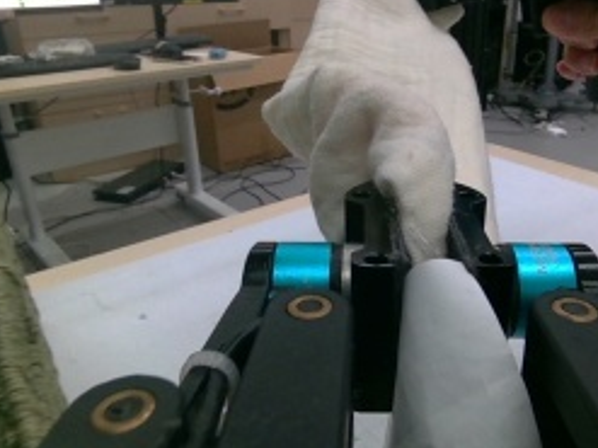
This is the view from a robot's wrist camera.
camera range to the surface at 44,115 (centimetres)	247
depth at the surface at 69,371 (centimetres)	38
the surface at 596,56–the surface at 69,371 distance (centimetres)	40
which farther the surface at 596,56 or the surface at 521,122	surface at 521,122
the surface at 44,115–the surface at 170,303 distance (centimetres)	235
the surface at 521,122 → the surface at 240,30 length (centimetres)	186
